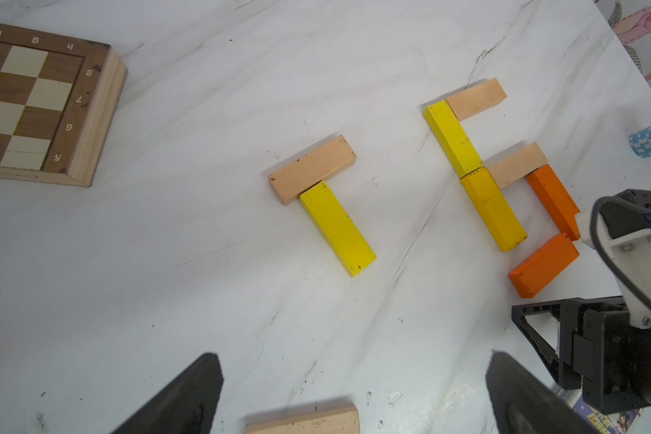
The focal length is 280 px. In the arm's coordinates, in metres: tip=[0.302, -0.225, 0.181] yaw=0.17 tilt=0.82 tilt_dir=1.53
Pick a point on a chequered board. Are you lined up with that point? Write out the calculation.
Chequered board: pixel (24, 102)
Going straight down, the gripper lands at: (315, 334)
Error right in the image: about -0.243 m
Error up in the image: about 0.170 m
Image right, in the arm's axes = (cos(yaw), sin(yaw)) = (cos(0.17), sin(0.17)) = (0.986, 0.169)
Image up, in the arm's axes = (-sin(yaw), cos(yaw)) = (-0.169, 0.986)
Move = error right * image right + error up * image up = -0.243 * (0.986, 0.169) + 0.170 * (-0.169, 0.986) = (-0.268, 0.127) m
Goal = tip + move = (0.302, -0.225) + (-0.268, 0.127) = (0.034, -0.098) m
Length of the move = sqrt((-0.268)^2 + 0.127^2) = 0.297 m
Lined up (within 0.02 m)? 0.297 >= 0.02, so no
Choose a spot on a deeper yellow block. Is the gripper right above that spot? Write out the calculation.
Deeper yellow block: pixel (496, 214)
Going straight down, the gripper lands at: (315, 334)
Error right in the image: about 0.195 m
Error up in the image: about 0.113 m
Image right, in the arm's axes = (cos(yaw), sin(yaw)) = (cos(0.17), sin(0.17)) = (0.986, 0.169)
Image up, in the arm's axes = (-sin(yaw), cos(yaw)) = (-0.169, 0.986)
Move = error right * image right + error up * image up = 0.195 * (0.986, 0.169) + 0.113 * (-0.169, 0.986) = (0.173, 0.144) m
Goal = tip + move = (0.302, -0.225) + (0.173, 0.144) = (0.475, -0.081) m
Length of the move = sqrt(0.173^2 + 0.144^2) = 0.225 m
Lined up (within 0.02 m)? 0.225 >= 0.02, so no
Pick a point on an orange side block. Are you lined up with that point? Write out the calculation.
Orange side block: pixel (552, 199)
Going straight down, the gripper lands at: (315, 334)
Error right in the image: about 0.274 m
Error up in the image: about 0.136 m
Image right, in the arm's axes = (cos(yaw), sin(yaw)) = (cos(0.17), sin(0.17)) = (0.986, 0.169)
Image up, in the arm's axes = (-sin(yaw), cos(yaw)) = (-0.169, 0.986)
Move = error right * image right + error up * image up = 0.274 * (0.986, 0.169) + 0.136 * (-0.169, 0.986) = (0.247, 0.180) m
Goal = tip + move = (0.302, -0.225) + (0.247, 0.180) = (0.549, -0.045) m
Length of the move = sqrt(0.247^2 + 0.180^2) = 0.306 m
Lined up (within 0.02 m)? 0.306 >= 0.02, so no
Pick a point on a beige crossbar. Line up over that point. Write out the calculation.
Beige crossbar: pixel (517, 165)
Going straight down, the gripper lands at: (315, 334)
Error right in the image: about 0.235 m
Error up in the image: about 0.174 m
Image right, in the arm's axes = (cos(yaw), sin(yaw)) = (cos(0.17), sin(0.17)) = (0.986, 0.169)
Image up, in the arm's axes = (-sin(yaw), cos(yaw)) = (-0.169, 0.986)
Move = error right * image right + error up * image up = 0.235 * (0.986, 0.169) + 0.174 * (-0.169, 0.986) = (0.202, 0.211) m
Goal = tip + move = (0.302, -0.225) + (0.202, 0.211) = (0.504, -0.014) m
Length of the move = sqrt(0.202^2 + 0.211^2) = 0.292 m
Lined up to begin with (within 0.02 m)? 0.292 >= 0.02, so no
